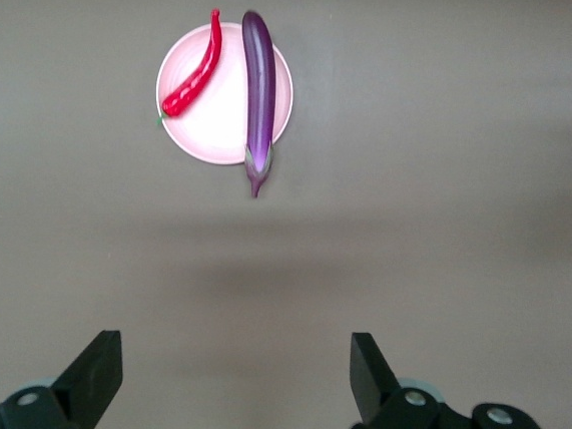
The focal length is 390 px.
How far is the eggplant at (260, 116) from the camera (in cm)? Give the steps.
Physical span ≈ 22.8 cm
Edges: (257, 13), (262, 182)
Apparent span = √((262 - 257)² + (182 - 13)²) = 169 px
Depth = focal length · physical span / apparent span = 390 · 22.8 / 169 = 52.6 cm
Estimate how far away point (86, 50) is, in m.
0.576
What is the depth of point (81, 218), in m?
0.607
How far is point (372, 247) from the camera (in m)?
0.602
